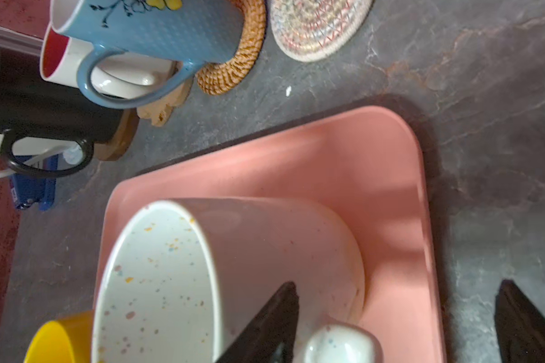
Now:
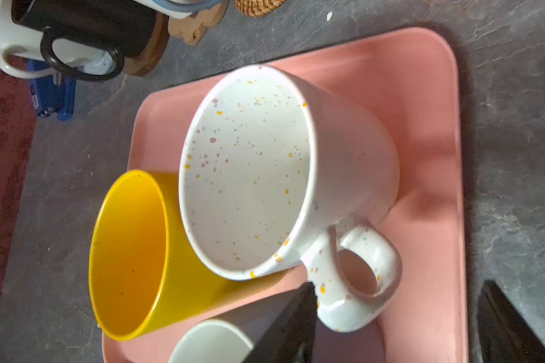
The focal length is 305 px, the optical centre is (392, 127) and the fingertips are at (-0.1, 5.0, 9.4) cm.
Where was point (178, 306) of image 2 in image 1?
out of view
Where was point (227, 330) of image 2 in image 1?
out of view
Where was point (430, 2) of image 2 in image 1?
[388, 72]
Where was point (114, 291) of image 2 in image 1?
out of view
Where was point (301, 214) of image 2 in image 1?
out of view
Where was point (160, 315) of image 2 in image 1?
out of view
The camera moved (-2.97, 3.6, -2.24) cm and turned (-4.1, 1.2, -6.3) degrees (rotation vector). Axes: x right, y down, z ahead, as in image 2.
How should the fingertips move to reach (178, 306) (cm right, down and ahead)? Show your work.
Match in image 1: out of view, so can't triangulate
Estimated depth ≈ 15.0 cm
Right of the camera ≈ -10.5 cm
Down from the camera ≈ 8.3 cm
Offset = (right, down, depth) − fingertips = (-10.5, 8.3, 15.0) − (-0.1, 5.0, 9.4) = (-10.4, 3.3, 5.6) cm
Would the fingertips close on that exact spot? no
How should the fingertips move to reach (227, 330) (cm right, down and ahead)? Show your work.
Match in image 1: out of view, so can't triangulate
Estimated depth ≈ 14.5 cm
Right of the camera ≈ -7.9 cm
Down from the camera ≈ 9.1 cm
Offset = (right, down, depth) − fingertips = (-7.9, 9.1, 14.5) − (-0.1, 5.0, 9.4) = (-7.8, 4.1, 5.1) cm
Would the fingertips close on that exact spot? no
